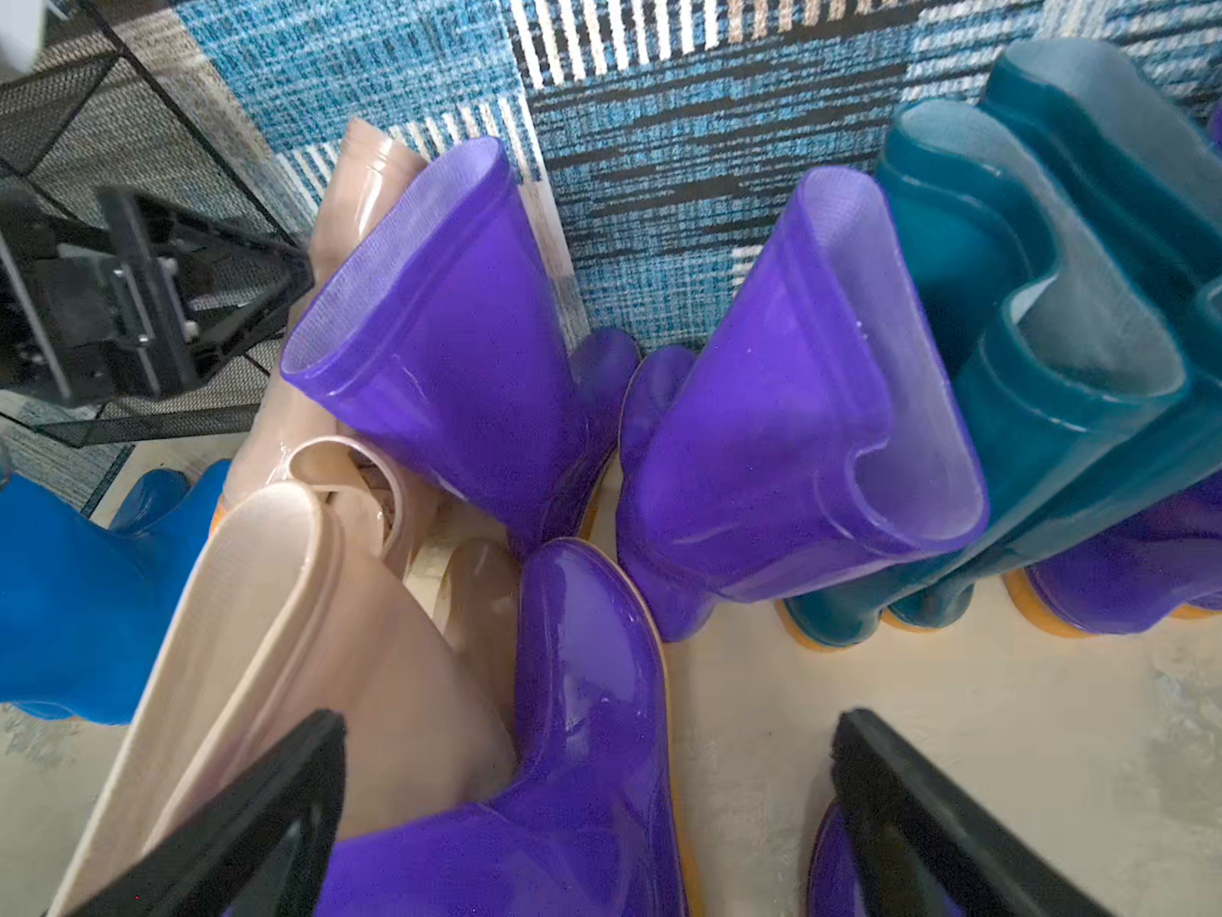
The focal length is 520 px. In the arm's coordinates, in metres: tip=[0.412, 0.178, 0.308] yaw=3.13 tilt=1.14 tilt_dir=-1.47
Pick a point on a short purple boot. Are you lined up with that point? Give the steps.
Short purple boot: at (570, 845)
Where the gripper would land, going straight down: (700, 846)
Error right in the picture ≈ -0.045 m
Error up in the picture ≈ -0.007 m
Picture right, in the arm's axes = (cos(yaw), sin(yaw)) = (cos(3.13), sin(3.13)) = (-1.000, 0.012)
Picture up, in the arm's axes = (-sin(yaw), cos(yaw)) = (-0.012, -1.000)
Move = error right × picture right + error up × picture up = -0.045 × (-1.000, 0.012) + (-0.007) × (-0.012, -1.000) = (0.045, 0.006) m
New position = tip + move = (0.412, 0.178) + (0.045, 0.006) = (0.457, 0.184) m
Distance to move = √(0.045² + 0.006²) = 0.045 m
Lined up (within 0.02 m)? 0.045 ≥ 0.02, so no
